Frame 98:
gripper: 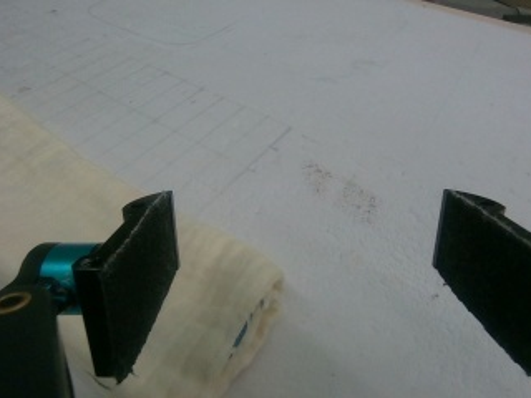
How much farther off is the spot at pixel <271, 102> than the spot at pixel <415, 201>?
6.1 cm more distance.
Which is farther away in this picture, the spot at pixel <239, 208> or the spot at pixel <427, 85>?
The spot at pixel <427, 85> is more distant.
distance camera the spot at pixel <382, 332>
I'd say 14.8 cm.
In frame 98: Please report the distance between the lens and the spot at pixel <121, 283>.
7.1 cm or so.
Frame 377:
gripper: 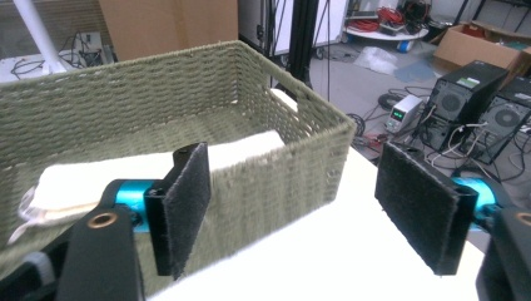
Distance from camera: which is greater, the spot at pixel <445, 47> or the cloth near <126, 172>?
The spot at pixel <445, 47> lies farther out.
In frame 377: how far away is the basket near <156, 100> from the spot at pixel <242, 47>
I'd say 15.5 cm.
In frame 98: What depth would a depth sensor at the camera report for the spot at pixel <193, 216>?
Roughly 18.7 cm.
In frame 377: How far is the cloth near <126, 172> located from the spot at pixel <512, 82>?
Close to 169.9 cm.
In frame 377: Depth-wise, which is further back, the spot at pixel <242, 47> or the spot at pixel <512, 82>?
The spot at pixel <512, 82>.
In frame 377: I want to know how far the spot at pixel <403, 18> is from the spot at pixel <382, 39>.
I'd say 33.7 cm.
